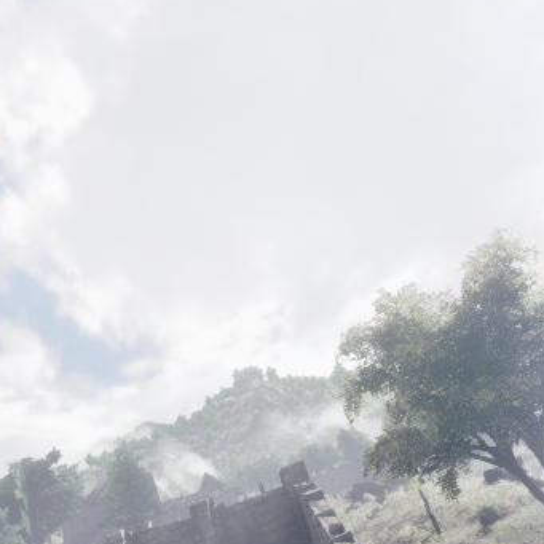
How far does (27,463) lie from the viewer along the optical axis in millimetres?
56888

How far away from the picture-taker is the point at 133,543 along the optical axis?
2514cm

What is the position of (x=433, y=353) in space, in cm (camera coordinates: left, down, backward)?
(-502, 255, -1600)

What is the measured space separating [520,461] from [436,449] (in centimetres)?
1499

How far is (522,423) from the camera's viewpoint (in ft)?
49.7

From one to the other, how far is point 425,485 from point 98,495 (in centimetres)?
5807

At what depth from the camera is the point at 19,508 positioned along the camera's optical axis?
49374mm

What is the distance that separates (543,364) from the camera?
17167 mm

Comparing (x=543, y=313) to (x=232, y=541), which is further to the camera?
(x=232, y=541)

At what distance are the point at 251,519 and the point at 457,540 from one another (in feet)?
33.3

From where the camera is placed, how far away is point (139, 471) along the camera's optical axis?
4136 centimetres

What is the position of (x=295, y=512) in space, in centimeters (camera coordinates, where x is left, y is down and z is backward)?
(-119, 1212, -2587)

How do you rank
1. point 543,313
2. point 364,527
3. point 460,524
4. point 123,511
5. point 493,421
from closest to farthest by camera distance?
point 493,421, point 543,313, point 460,524, point 364,527, point 123,511

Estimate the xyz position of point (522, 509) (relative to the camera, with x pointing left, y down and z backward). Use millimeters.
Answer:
(-10450, 9947, -21591)

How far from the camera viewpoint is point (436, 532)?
76.7 ft

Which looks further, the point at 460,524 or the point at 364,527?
the point at 364,527

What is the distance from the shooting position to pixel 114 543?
24.2 m

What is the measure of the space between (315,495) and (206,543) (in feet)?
21.7

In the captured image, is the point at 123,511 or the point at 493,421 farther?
the point at 123,511

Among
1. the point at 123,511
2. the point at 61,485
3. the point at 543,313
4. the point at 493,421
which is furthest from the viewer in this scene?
the point at 61,485

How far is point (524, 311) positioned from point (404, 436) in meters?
5.85

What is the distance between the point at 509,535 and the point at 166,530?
15.8 meters

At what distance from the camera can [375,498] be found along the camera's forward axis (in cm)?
4354
